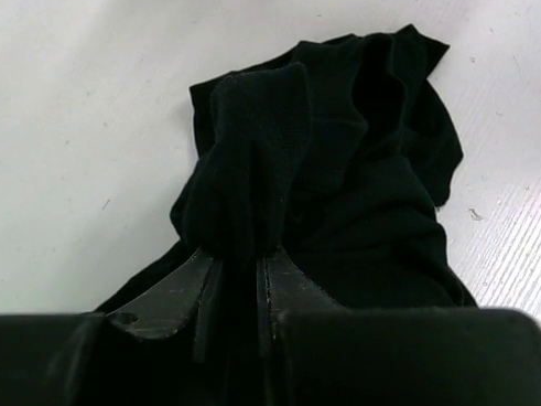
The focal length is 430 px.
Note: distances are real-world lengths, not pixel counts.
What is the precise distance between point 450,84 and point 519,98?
5.5 centimetres

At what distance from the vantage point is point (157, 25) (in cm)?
37.0

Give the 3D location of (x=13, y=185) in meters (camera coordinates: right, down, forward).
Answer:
(-0.208, -0.014, 0.343)

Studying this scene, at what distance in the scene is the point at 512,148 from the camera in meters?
0.334

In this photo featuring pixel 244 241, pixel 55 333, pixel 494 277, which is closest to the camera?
pixel 55 333

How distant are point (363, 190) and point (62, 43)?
29.3 centimetres

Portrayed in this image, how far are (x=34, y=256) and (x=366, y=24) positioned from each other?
32.9cm

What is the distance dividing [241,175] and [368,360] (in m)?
0.091

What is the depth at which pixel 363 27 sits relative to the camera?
1.188 ft

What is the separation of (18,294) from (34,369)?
0.344 metres

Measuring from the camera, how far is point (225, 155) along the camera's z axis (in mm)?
118

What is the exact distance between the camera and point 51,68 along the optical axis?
0.365 m

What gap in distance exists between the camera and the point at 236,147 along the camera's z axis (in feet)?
0.387

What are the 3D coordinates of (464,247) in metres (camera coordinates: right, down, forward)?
(0.142, 0.033, 0.319)

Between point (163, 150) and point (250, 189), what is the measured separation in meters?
0.238

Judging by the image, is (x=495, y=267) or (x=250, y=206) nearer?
(x=250, y=206)

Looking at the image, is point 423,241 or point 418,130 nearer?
point 423,241

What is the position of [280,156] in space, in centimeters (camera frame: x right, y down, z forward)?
(0.3, -1.4, 12.5)

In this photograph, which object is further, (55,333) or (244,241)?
(244,241)

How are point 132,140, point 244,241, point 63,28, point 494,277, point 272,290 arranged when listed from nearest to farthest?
point 272,290 → point 244,241 → point 494,277 → point 132,140 → point 63,28

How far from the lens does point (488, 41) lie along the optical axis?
0.355 metres

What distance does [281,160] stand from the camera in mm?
125

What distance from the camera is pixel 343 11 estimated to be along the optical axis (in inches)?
14.41
